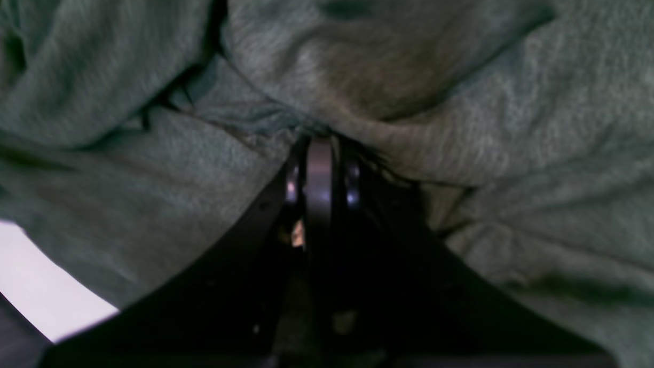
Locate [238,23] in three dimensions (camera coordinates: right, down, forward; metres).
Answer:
(-0.031, -0.057, 0.103)

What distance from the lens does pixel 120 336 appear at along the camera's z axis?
46 millimetres

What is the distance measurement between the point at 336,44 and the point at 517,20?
0.179ft

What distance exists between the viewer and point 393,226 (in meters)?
0.075

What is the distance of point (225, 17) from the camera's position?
111 mm

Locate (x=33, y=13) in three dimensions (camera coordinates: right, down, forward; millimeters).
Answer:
(-120, -70, 118)

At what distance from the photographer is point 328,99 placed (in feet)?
0.333

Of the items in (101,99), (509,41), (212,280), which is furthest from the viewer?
(101,99)

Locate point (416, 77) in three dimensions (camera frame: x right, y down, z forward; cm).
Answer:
(3.0, -3.5, 9.7)

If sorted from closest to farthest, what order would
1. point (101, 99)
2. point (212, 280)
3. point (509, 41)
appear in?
point (212, 280) → point (509, 41) → point (101, 99)

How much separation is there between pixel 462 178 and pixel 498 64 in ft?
0.119

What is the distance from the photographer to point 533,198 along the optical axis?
0.307 feet

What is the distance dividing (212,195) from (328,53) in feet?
0.237

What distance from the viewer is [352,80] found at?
0.101 m

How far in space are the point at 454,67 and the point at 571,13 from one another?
0.032 meters

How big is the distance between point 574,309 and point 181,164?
15.2 cm

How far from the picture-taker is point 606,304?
0.297 ft

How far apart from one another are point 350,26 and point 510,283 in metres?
0.102

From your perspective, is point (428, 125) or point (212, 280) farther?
point (428, 125)

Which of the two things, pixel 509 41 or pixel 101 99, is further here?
pixel 101 99

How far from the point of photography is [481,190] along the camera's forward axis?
9.7 centimetres

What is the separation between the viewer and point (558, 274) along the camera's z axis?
0.093 m

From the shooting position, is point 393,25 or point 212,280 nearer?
point 212,280
